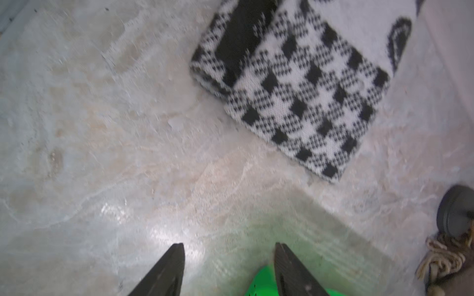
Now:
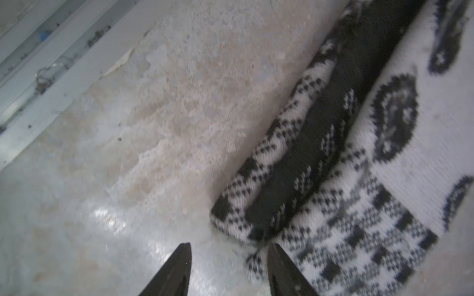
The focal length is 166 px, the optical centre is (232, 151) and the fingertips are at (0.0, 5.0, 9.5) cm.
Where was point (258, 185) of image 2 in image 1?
[222, 29]
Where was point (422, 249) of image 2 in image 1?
[377, 86]
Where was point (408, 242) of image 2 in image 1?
[363, 81]
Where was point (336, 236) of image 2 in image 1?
[296, 73]
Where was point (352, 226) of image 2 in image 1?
[308, 61]
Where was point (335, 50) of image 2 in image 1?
out of view
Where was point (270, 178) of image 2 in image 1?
[231, 22]
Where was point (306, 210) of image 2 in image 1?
[262, 38]
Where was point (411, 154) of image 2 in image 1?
out of view
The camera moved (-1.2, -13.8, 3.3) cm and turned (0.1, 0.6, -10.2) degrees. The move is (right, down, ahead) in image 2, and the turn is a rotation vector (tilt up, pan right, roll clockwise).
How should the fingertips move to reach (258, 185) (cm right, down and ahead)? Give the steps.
Match in image 1: (222, 29)
Lens distortion: small
Corrected for the turn = (222, 29) rotated by (-0.1, -0.6, 10.2) degrees = (242, 29)
Shift in y = 29 − 185 = -156 px
Pixels from centre = 29 − 151 = -122 px
Depth = (focal length × move down − pixels from centre × move ahead) / shift = (166 × (-13.8) − (-122) × 3.3) / (-156) = (-2290.8 − (-402.6)) / (-156) = -1888.2 / (-156) = 12.1 cm
Right of the camera ≈ 1.9 cm
Down from the camera ≈ 2.3 cm
From the fingertips = (right, down, depth) − fingertips = (1.9, 2.3, 12.1) − (0.0, 5.0, 9.5) = (1.9, -2.7, 2.6) cm
Is that point where the fingertips would close? no
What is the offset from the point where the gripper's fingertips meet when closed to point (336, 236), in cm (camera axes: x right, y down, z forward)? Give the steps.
Match in image 1: (296, 73)
Lens distortion: small
Corrected for the turn = (296, 73) rotated by (-0.1, -0.6, 10.2) degrees = (307, 86)
Shift in y = 86 − 236 = -150 px
Pixels from centre = 86 − 151 = -65 px
Depth = (focal length × move down − pixels from centre × move ahead) / shift = (166 × (-13.8) − (-65) × 3.3) / (-150) = (-2290.8 − (-214.5)) / (-150) = -2076.3 / (-150) = 13.8 cm
Right of the camera ≈ 8.6 cm
Down from the camera ≈ 6.7 cm
From the fingertips = (right, down, depth) − fingertips = (8.6, 6.7, 13.8) − (0.0, 5.0, 9.5) = (8.6, 1.7, 4.3) cm
Is that point where the fingertips would close? no
